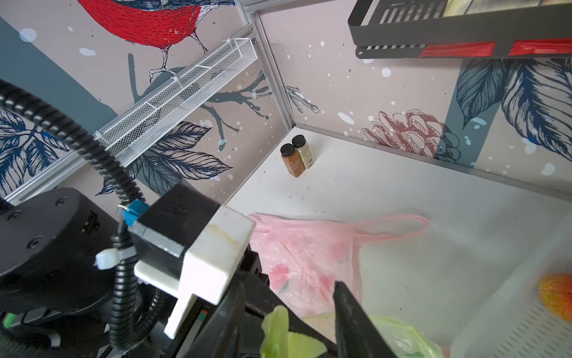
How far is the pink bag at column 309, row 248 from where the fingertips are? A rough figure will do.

17 in

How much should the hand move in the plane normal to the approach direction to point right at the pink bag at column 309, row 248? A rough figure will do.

2 in to the right; 12 in down

